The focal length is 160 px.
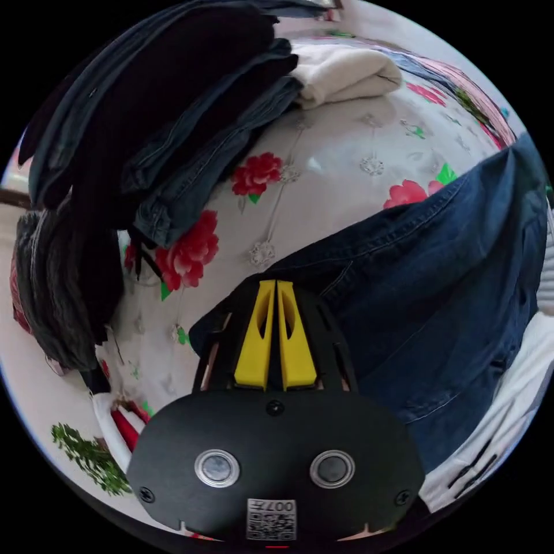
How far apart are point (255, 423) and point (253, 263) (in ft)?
0.601

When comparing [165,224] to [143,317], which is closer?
[165,224]

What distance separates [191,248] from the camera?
236 mm

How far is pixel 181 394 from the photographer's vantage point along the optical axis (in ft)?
0.764

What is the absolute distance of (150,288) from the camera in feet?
0.851

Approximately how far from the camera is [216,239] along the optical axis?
22.5 cm

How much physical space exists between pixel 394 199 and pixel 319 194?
102mm

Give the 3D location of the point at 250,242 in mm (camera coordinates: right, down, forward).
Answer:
(-38, -52, 211)

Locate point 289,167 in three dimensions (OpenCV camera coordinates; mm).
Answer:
(16, -167, 203)

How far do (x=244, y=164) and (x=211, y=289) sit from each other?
8.09 inches

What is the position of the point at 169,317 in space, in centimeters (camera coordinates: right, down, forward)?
(-19.2, 6.4, 24.3)

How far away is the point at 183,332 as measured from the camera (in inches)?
9.18

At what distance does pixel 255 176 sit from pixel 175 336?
293 millimetres

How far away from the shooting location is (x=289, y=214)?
7.87 inches

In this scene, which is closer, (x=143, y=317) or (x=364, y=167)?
(x=364, y=167)

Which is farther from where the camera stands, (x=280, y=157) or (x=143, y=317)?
(x=143, y=317)

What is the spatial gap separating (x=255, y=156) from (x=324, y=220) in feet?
0.532

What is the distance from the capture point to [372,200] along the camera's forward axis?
17.3 cm

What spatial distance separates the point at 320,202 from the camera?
0.624 feet

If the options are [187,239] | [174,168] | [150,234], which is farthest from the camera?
[187,239]

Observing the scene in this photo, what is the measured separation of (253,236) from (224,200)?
0.274 feet

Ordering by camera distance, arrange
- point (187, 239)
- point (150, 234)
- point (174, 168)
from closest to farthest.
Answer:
1. point (174, 168)
2. point (150, 234)
3. point (187, 239)

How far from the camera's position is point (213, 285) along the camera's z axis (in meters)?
0.222
